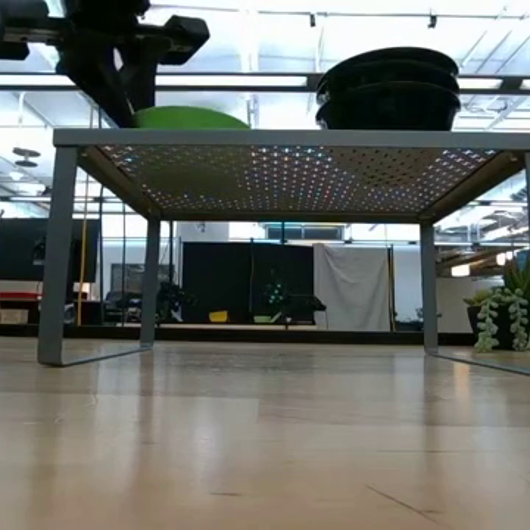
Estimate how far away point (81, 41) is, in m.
0.360
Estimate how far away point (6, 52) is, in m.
0.371
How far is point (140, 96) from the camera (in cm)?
41.2
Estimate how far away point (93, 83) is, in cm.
39.5
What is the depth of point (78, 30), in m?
0.363
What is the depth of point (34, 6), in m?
0.334
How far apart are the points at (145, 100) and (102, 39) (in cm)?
5.7
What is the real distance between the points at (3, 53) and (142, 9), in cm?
11.5
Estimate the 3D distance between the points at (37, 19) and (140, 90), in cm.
9.6
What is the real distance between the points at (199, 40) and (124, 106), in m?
0.117
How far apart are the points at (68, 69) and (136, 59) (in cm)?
5.6
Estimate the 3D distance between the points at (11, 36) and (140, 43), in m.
0.098
